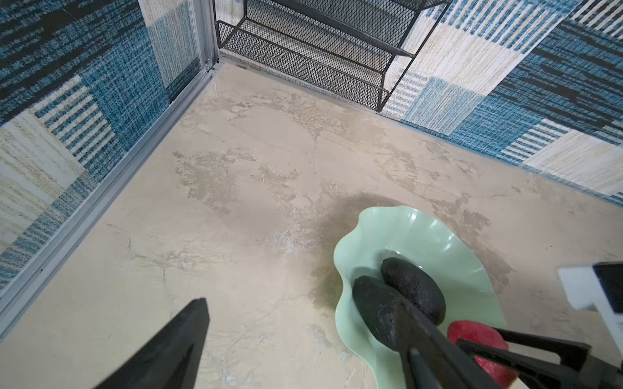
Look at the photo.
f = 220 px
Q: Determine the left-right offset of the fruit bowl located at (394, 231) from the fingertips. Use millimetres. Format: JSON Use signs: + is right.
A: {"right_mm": 148}
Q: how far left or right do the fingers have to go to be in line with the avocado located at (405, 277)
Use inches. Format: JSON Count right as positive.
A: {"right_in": 5.6}
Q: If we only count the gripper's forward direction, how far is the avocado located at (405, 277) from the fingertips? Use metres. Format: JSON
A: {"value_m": 0.147}
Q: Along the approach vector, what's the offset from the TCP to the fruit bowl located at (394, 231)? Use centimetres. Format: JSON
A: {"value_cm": 21.0}
